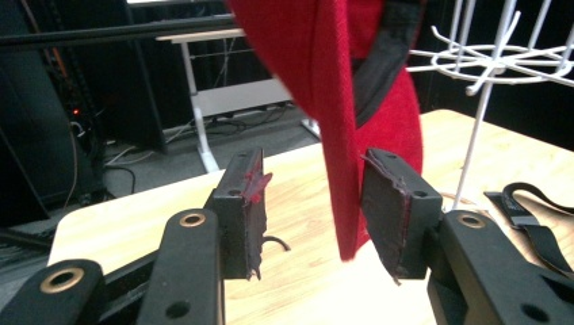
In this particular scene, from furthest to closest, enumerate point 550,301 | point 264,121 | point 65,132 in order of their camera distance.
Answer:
1. point 264,121
2. point 65,132
3. point 550,301

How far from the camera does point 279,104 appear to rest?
2.40 metres

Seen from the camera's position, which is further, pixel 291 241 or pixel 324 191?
pixel 324 191

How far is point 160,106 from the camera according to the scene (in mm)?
1977

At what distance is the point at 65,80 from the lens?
153.5cm

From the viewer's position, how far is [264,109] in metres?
2.37

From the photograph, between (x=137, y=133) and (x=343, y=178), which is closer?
(x=343, y=178)

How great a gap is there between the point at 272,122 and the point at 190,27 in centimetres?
128.1

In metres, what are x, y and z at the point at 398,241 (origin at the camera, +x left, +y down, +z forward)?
(-0.030, 0.021, 0.078)

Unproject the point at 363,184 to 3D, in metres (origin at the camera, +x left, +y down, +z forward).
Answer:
(-0.026, 0.008, 0.102)

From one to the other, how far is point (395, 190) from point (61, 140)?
1.53 meters

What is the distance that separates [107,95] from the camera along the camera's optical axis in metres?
1.62

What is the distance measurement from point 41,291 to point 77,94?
1.97 metres

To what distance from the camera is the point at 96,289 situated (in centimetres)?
5.4

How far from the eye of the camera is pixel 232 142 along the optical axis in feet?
6.38

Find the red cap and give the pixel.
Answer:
(349, 104)

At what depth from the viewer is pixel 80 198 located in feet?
4.54

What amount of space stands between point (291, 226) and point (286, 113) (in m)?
2.03
